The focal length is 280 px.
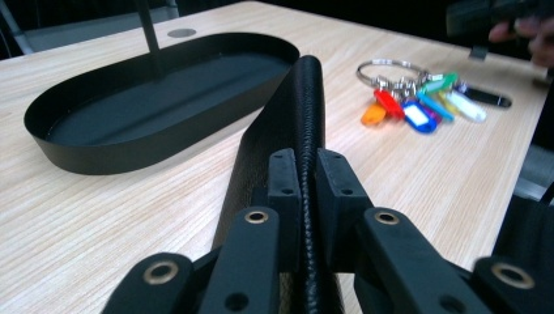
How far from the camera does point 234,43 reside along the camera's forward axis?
40.8 centimetres

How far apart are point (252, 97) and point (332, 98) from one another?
0.096 m

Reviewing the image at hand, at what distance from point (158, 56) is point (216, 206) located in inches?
9.07

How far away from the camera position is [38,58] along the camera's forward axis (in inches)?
16.38

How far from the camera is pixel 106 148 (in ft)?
0.705

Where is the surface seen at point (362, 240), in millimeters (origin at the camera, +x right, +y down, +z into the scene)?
(21, 21, 71)

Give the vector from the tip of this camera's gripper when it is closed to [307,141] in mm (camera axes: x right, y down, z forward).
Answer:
(5, -15, 19)

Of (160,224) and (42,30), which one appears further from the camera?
(42,30)

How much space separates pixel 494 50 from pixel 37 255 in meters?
0.600

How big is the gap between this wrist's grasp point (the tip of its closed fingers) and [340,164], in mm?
23

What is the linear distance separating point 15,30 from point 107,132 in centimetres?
144.3

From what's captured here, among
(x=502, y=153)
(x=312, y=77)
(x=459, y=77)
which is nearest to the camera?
(x=312, y=77)

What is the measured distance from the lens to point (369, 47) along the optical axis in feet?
1.472

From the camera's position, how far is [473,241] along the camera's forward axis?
7.33 inches

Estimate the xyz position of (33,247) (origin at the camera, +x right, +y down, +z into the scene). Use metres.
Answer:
(-0.157, 0.058, 0.181)

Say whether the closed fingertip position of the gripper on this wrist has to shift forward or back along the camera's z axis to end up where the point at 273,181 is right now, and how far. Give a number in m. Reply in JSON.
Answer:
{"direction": "back", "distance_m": 0.028}

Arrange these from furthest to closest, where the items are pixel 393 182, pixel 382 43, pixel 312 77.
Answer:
pixel 382 43 > pixel 393 182 > pixel 312 77

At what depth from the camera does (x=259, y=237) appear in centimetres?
6.2

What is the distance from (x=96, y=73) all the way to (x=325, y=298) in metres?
0.342

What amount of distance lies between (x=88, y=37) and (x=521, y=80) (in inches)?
67.38

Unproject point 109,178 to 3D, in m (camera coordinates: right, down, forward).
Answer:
(-0.136, 0.017, 0.229)

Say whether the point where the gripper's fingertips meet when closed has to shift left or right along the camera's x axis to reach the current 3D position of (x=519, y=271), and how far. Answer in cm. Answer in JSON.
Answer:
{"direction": "right", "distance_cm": 3.7}

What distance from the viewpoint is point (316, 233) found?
90 millimetres

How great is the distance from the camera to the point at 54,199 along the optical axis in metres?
0.212

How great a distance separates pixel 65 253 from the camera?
17.9cm

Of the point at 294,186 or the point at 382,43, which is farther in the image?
the point at 382,43
